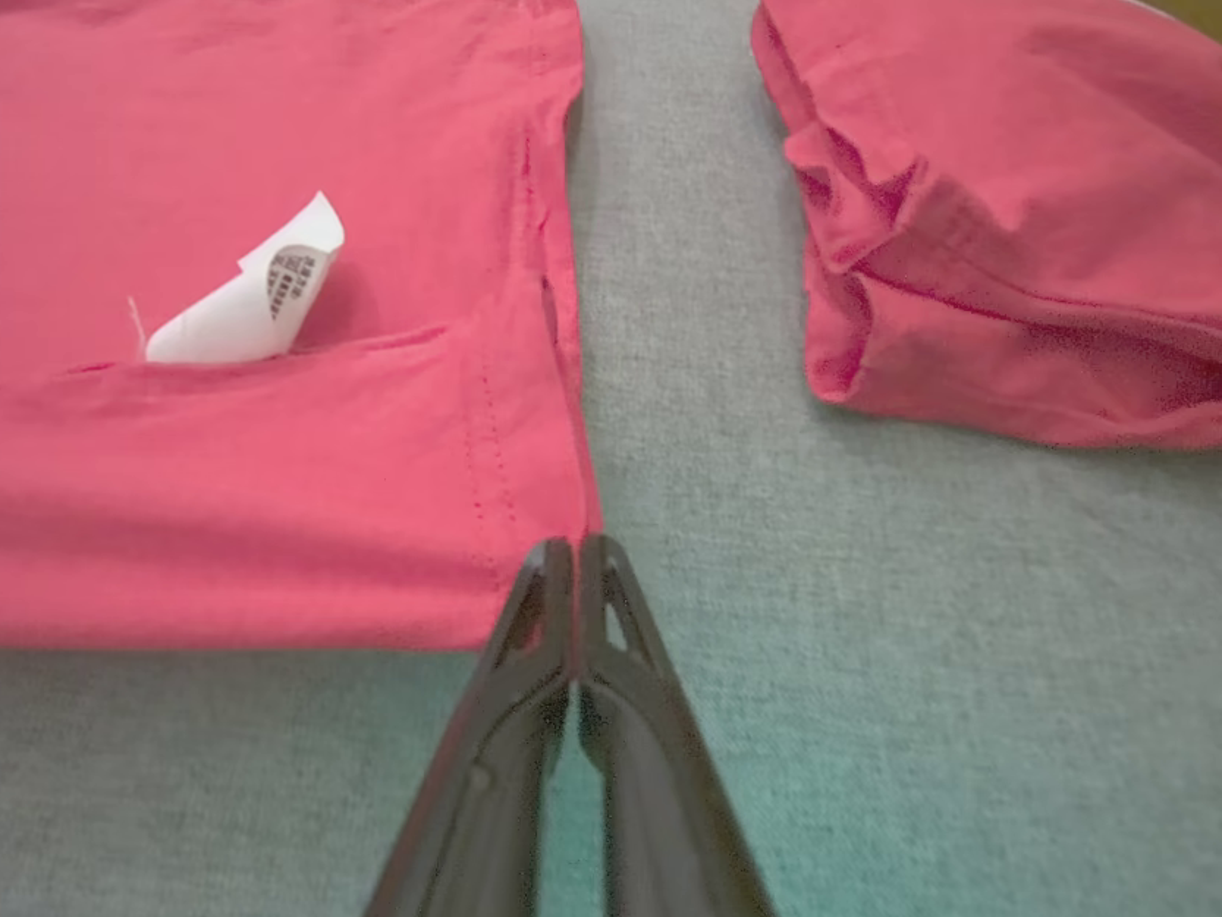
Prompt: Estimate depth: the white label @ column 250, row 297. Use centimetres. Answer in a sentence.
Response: The distance between the lens and the white label @ column 250, row 297 is 14.5cm.

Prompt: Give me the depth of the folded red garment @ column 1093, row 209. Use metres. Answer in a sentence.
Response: The folded red garment @ column 1093, row 209 is at a depth of 0.149m.

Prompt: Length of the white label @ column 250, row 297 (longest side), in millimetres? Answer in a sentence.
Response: Physically, the white label @ column 250, row 297 is about 40mm in length.

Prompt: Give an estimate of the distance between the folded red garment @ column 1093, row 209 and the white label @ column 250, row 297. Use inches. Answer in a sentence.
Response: Measured in 3D, the distance from the folded red garment @ column 1093, row 209 to the white label @ column 250, row 297 is 6.9in.

